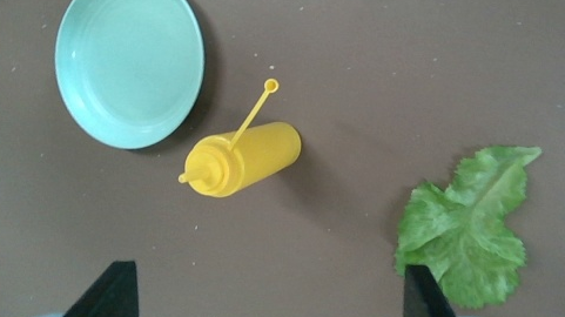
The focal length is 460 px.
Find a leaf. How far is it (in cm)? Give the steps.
Location: (455, 233)
Edges: (453, 301), (474, 155)
Apparent span = sqrt((474 - 453)**2 + (301 - 155)**2) = 148 px
Physical span ~ 14.0 cm
Distance from the camera = focal length * physical span / apparent span = 460 * 14.0 / 148 = 43.5 cm
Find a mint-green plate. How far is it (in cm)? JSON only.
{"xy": [130, 54], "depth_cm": 52.2}
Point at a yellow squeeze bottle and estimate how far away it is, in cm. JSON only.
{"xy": [227, 162], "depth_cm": 32.9}
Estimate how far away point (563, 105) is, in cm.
39.4
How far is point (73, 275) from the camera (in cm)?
57.6
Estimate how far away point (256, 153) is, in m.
0.366
